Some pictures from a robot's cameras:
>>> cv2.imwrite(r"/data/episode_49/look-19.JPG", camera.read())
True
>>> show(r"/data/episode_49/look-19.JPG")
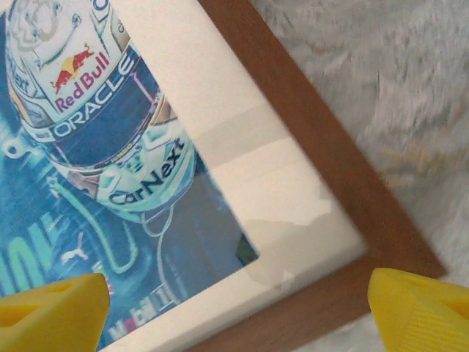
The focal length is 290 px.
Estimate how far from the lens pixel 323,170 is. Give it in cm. about 14 centimeters
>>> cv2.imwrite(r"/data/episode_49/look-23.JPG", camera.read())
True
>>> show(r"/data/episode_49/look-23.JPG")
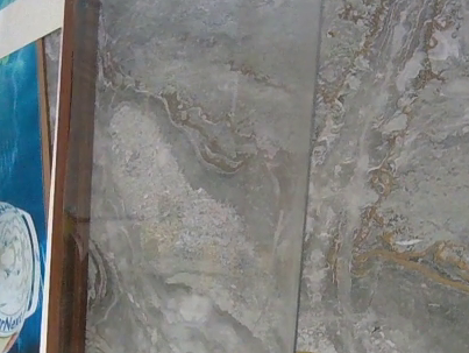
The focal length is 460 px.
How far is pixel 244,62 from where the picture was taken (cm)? about 25 centimeters
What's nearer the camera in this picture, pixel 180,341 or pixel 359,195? pixel 359,195
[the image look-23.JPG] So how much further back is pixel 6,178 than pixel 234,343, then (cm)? about 19 centimeters
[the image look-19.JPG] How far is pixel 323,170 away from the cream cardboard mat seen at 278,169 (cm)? about 2 centimeters
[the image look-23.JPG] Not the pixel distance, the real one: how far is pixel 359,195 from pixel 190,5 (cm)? about 17 centimeters
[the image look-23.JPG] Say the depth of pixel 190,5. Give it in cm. about 29 centimeters
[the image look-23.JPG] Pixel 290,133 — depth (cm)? about 22 centimeters
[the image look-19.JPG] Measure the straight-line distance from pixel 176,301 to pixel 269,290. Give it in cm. about 6 centimeters
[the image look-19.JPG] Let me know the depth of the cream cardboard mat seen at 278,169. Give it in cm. about 15 centimeters
